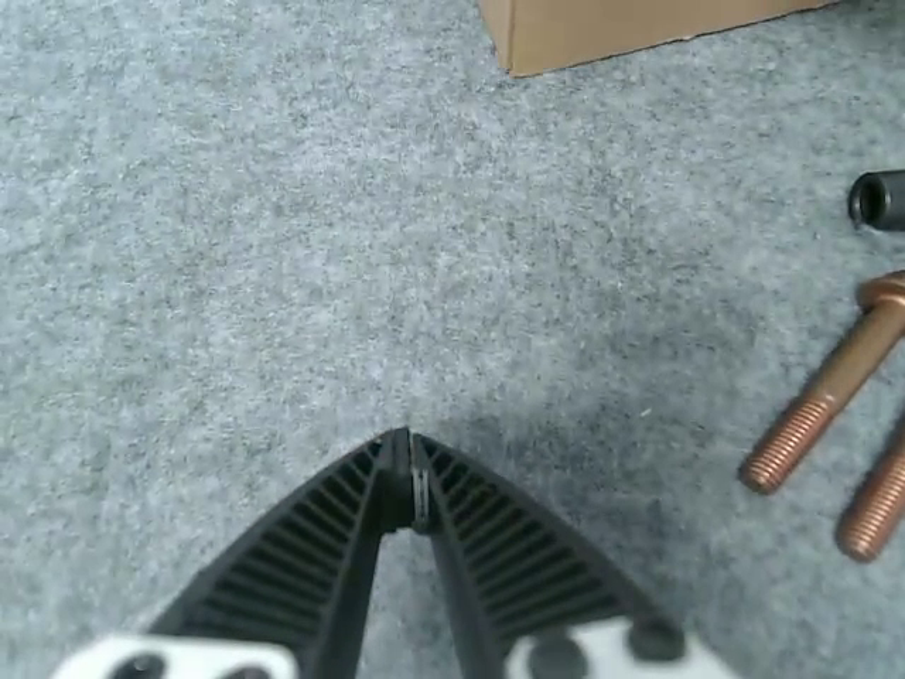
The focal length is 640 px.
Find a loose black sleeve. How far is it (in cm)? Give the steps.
Pixel: (880, 198)
Endpoints: (876, 171), (876, 229)
Apparent size = 229 − 171 = 58 px
Physical size ≈ 1.7 cm
Depth = focal length × physical size / apparent size = 640 × 1.7 / 58 = 18.8 cm
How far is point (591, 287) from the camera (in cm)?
19.0
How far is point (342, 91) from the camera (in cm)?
22.6
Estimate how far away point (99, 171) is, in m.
0.213
